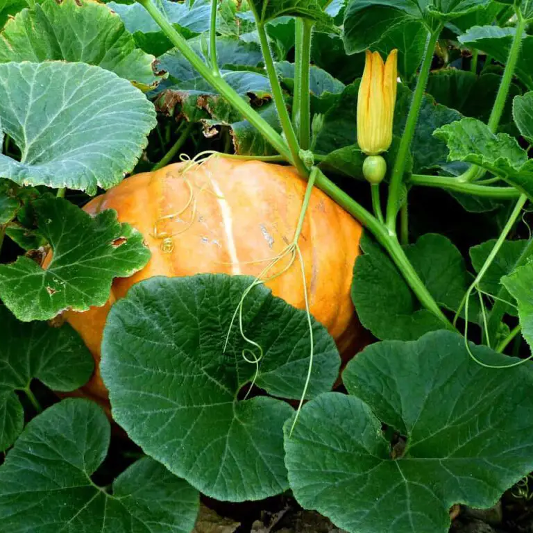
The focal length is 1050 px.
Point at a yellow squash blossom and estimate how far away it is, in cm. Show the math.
Pixel: (377, 103)
Edge pixels: (371, 154), (378, 53)
Size in pixels = √((378 - 371)² + (154 - 53)²) = 101 px
Physical size ≈ 10.4 cm
Distance = focal length × physical size / size in pixels = 1050 × 10.4 / 101 = 108.1 cm
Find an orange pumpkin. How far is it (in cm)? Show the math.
Pixel: (232, 239)
Edge pixels: (46, 258), (358, 245)
Size in pixels = √((358 - 46)² + (258 - 245)²) = 312 px
Physical size ≈ 32.8 cm
Distance = focal length × physical size / size in pixels = 1050 × 32.8 / 312 = 110.4 cm
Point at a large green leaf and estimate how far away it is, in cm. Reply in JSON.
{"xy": [34, 116], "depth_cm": 105.5}
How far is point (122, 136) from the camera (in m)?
1.003
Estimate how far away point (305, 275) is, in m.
1.088
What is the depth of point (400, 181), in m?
1.141
